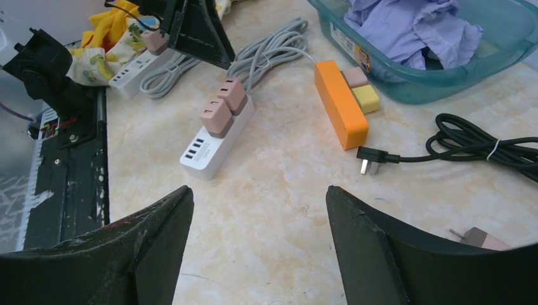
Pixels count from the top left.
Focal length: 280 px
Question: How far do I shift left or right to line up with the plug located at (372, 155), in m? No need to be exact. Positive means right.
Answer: 0.14

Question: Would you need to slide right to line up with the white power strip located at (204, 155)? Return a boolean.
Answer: false

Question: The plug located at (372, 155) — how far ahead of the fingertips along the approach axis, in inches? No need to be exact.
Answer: 6

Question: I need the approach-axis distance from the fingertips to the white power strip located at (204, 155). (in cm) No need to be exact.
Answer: 18

